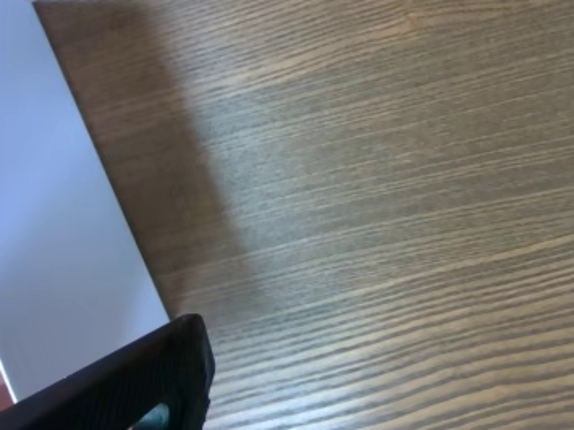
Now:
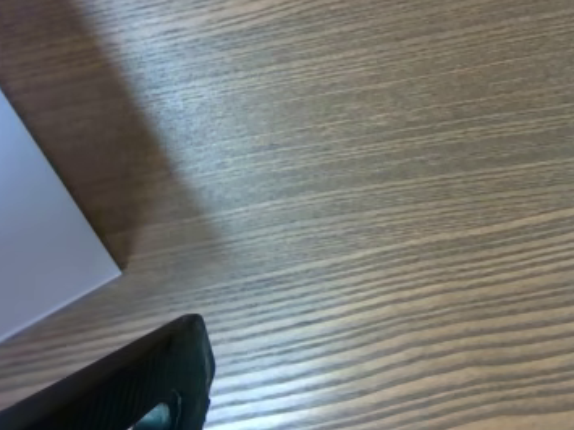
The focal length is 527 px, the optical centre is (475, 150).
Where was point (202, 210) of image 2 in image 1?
[248, 249]
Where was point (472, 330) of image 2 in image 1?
[499, 350]
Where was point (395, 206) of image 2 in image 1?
[422, 236]
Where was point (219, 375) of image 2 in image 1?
[266, 401]
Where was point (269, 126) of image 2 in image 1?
[305, 169]
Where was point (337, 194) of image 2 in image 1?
[368, 228]
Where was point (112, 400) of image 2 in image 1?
on the gripper
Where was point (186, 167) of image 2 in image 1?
[233, 210]
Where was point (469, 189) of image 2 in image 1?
[489, 218]
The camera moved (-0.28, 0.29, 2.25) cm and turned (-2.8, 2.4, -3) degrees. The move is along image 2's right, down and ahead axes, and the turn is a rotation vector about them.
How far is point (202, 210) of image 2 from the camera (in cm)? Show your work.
Same point in image 1: (248, 249)
Lens distortion: small
With the camera's turn undone = (248, 249) rotated by (2.8, -2.4, 3) degrees = (219, 212)
Disparity in x = 219 − 202 = 17 px
Pixels from centre = 219 − 475 = -256 px
Depth = (focal length × move right − pixels from centre × move ahead) ÷ disparity = (527 × (-0.28) − (-256) × 2.25) ÷ 17 = (-147.56 − (-576)) ÷ 17 = 428.44 ÷ 17 = 25.2 cm
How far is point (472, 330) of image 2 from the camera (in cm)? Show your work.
Same point in image 1: (499, 350)
Lens distortion: small
With the camera's turn undone = (499, 350) rotated by (2.8, -2.4, 3) degrees = (467, 321)
Disparity in y = 321 − 330 = -9 px, too small to triangulate
Estimated depth ≈ 26.4 cm
